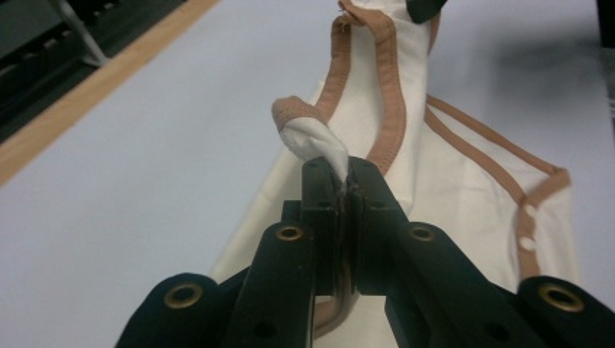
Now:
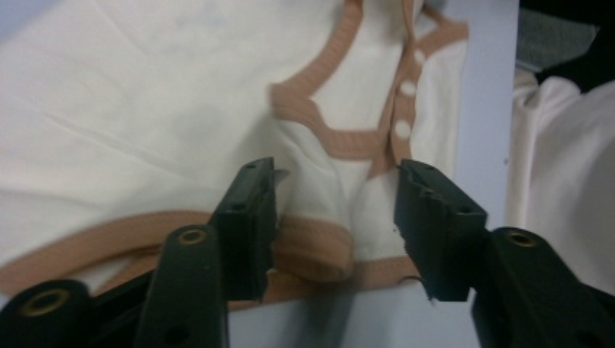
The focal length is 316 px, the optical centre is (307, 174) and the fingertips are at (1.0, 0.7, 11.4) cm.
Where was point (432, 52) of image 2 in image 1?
[540, 203]
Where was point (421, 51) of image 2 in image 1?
[531, 205]
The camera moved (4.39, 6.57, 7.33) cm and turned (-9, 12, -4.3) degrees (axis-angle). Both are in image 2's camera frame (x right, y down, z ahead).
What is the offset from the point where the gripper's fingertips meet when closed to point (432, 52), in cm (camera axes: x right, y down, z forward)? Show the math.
Match in image 1: (540, 203)
Lens distortion: small
With the camera's turn undone = (540, 203) rotated by (9, -12, 4.3) degrees = (449, 166)
Disparity in y = 166 - 52 = 114 px
Pixels from centre = 166 - 174 = -8 px
Depth = (focal length * move down - pixels from centre * move ahead) / disparity = (316 * 6.57 - (-8) * 7.33) / 114 = (2076.12 - (-58.64)) / 114 = 2134.76 / 114 = 18.7 cm
Right of the camera = (x - centre x) * depth / focal length = (432 - 307) * 18.7 / 316 = 7.4 cm
Down from the camera = (y - centre y) * depth / focal length = (52 - 174) * 18.7 / 316 = -7.2 cm
From the fingertips = (right, down, depth) - fingertips = (7.4, -7.2, 18.7) - (1.0, 0.7, 11.4) = (6.4, -7.9, 7.3) cm
Would the fingertips close on that exact spot? no
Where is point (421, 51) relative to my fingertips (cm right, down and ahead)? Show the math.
Match in image 1: (531, 205)
Lens distortion: small
With the camera's turn undone = (531, 205) rotated by (9, -12, 4.3) degrees = (442, 167)
Disparity in y = 167 - 51 = 116 px
Pixels from centre = 167 - 174 = -7 px
Depth = (focal length * move down - pixels from centre * move ahead) / disparity = (316 * 6.57 - (-7) * 7.33) / 116 = (2076.12 - (-51.31)) / 116 = 2127.43 / 116 = 18.3 cm
Right of the camera = (x - centre x) * depth / focal length = (421 - 307) * 18.3 / 316 = 6.6 cm
Down from the camera = (y - centre y) * depth / focal length = (51 - 174) * 18.3 / 316 = -7.1 cm
From the fingertips = (right, down, depth) - fingertips = (6.6, -7.1, 18.3) - (1.0, 0.7, 11.4) = (5.6, -7.8, 6.9) cm
Would the fingertips close on that exact spot? no
